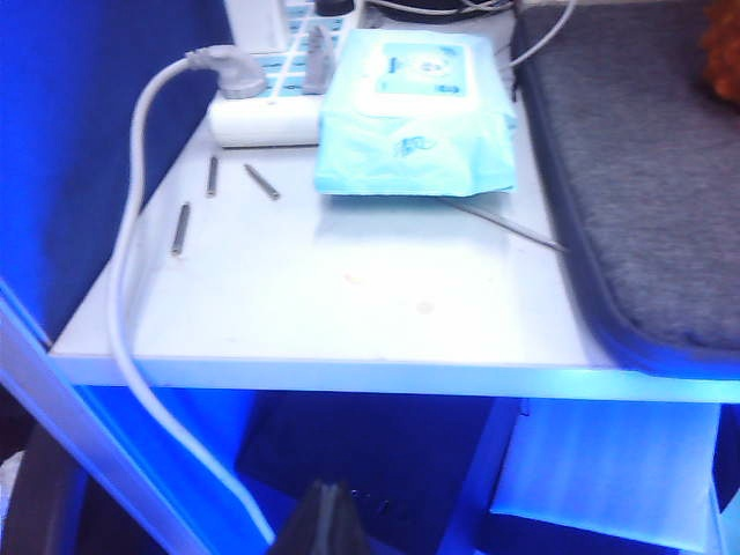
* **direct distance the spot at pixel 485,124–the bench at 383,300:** 116 mm
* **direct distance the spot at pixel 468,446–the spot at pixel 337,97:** 335 mm
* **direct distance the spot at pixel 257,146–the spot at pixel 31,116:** 157 mm
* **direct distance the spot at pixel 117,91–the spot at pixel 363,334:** 221 mm
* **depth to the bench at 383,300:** 276 mm
